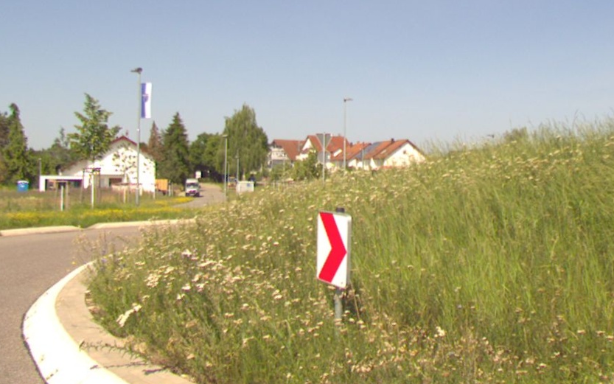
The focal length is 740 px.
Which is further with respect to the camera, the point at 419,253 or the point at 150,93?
the point at 150,93

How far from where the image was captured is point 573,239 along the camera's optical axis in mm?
5366

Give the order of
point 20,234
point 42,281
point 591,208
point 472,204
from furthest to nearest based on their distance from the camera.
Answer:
point 20,234
point 42,281
point 472,204
point 591,208

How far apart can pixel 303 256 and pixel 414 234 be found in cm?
170

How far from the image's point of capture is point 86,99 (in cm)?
2889

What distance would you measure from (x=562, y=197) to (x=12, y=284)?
27.9 ft

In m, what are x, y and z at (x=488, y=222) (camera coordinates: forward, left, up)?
(5.79, -1.45, -0.24)

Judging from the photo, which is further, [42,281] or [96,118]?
[96,118]

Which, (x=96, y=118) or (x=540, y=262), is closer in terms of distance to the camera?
(x=540, y=262)

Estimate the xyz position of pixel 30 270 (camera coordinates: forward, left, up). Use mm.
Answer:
(12965, 4706, -1295)

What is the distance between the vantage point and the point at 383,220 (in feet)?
24.2

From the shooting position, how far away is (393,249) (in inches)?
263

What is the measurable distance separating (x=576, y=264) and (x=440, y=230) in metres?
1.54

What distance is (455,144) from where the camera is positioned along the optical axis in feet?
34.8

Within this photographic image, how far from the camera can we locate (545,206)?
19.4 feet

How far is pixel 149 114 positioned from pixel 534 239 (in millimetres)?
28414

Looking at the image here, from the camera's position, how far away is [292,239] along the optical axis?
27.3 ft

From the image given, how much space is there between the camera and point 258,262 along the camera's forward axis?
7.29m

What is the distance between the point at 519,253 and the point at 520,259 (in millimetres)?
286

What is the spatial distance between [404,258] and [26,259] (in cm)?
1154

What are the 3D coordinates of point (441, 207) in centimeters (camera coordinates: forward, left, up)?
(659, -122, -13)

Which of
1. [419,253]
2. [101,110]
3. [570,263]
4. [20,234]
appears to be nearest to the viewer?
[570,263]

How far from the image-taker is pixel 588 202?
240 inches
